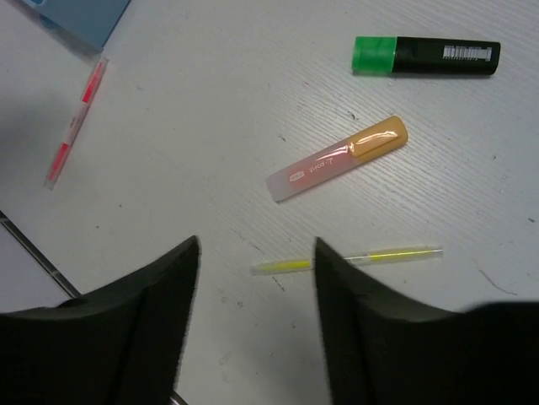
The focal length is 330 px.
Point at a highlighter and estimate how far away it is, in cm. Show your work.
Pixel: (384, 137)
Opposite edges: (269, 192), (404, 127)
Apparent size = √((404 − 269)² + (192 − 127)²) = 150 px
Physical size ≈ 11.8 cm
Depth = focal length × physical size / apparent size = 330 × 11.8 / 150 = 26.0 cm
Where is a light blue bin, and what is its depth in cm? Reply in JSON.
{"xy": [90, 20], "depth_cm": 32.1}
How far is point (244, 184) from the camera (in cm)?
29.7
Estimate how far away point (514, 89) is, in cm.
24.2
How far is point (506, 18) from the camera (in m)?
0.246
